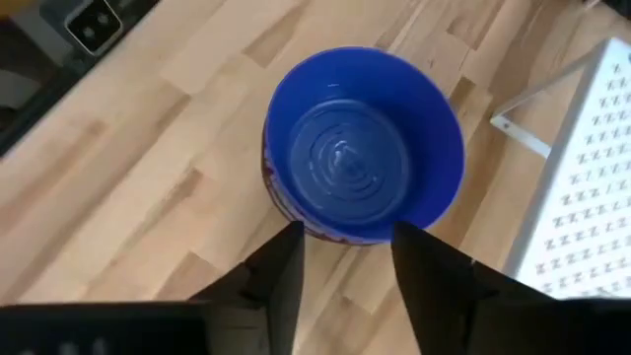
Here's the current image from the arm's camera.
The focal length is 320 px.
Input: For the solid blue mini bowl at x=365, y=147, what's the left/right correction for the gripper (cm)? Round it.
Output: Right by 2 centimeters
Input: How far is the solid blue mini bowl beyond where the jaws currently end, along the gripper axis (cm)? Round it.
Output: 11 centimeters
